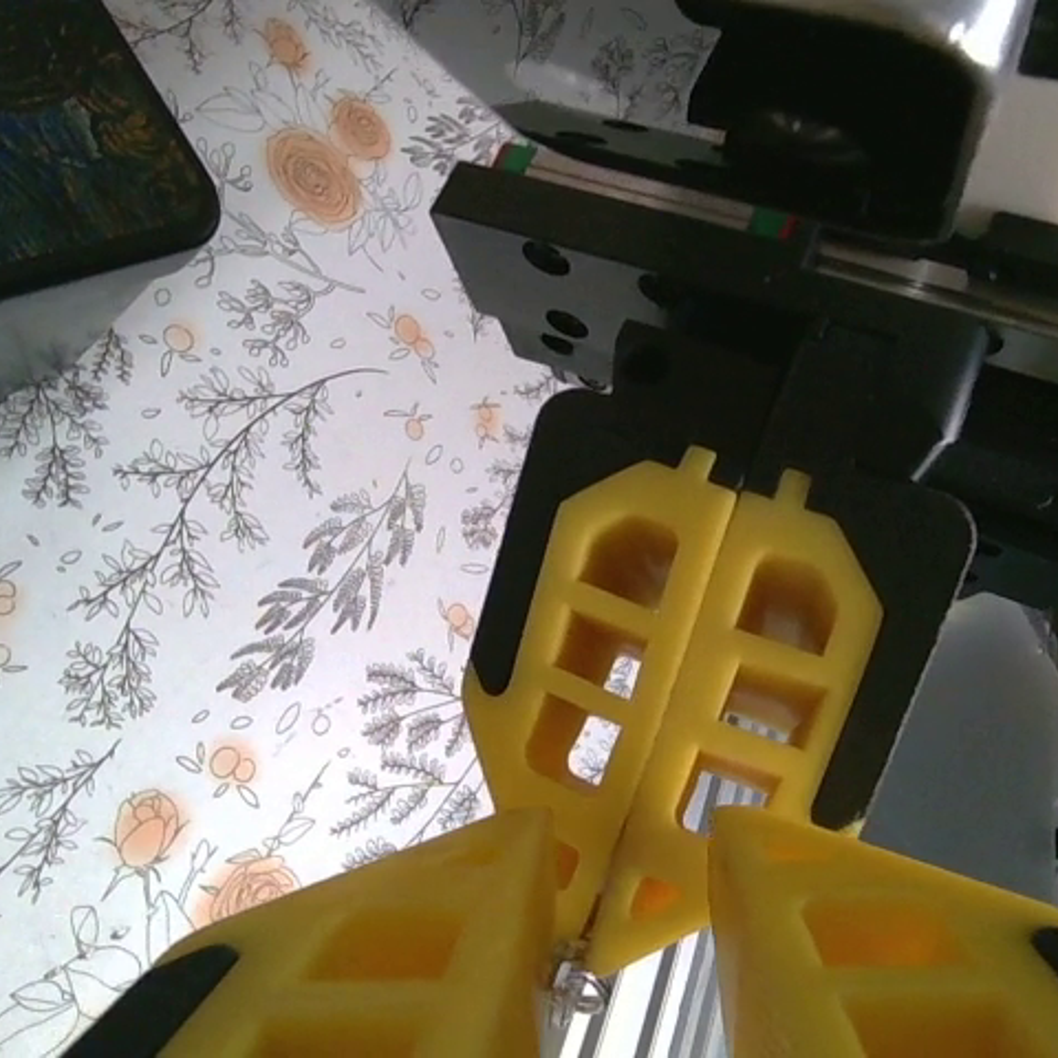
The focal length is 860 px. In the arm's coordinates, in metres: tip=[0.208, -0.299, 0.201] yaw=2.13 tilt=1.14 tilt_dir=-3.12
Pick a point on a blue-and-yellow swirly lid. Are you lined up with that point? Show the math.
Blue-and-yellow swirly lid: pixel (16, 111)
Where the gripper would land if lowered straight down: (576, 850)
Offset right in the image ≈ -0.069 m
Offset up in the image ≈ 0.134 m
Image right, in the arm's axes = (cos(yaw), sin(yaw)) = (cos(2.13), sin(2.13)) = (-0.531, 0.848)
Image up, in the arm's axes = (-sin(yaw), cos(yaw)) = (-0.848, -0.531)
Move = offset right × image right + offset up × image up = -0.069 × (-0.531, 0.848) + 0.134 × (-0.848, -0.531) = (-0.077, -0.130) m
Goal = tip + move = (0.208, -0.299) + (-0.077, -0.130) = (0.131, -0.429) m
Length of the move = √((-0.077)² + (-0.130)²) = 0.151 m
Lined up (within 0.02 m)? 0.151 ≥ 0.02, so no
